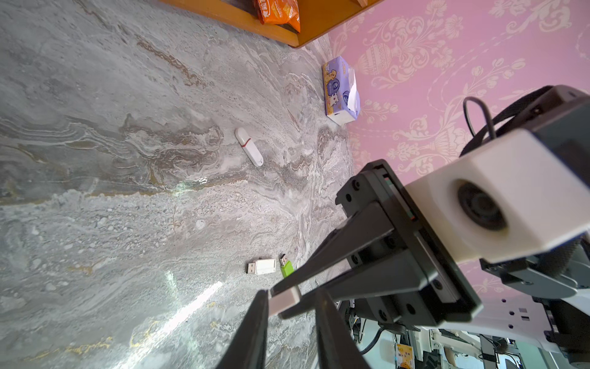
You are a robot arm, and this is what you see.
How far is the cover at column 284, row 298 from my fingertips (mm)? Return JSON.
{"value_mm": 18}
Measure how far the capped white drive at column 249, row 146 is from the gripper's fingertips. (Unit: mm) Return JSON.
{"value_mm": 224}
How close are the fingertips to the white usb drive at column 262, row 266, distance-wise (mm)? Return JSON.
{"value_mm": 202}
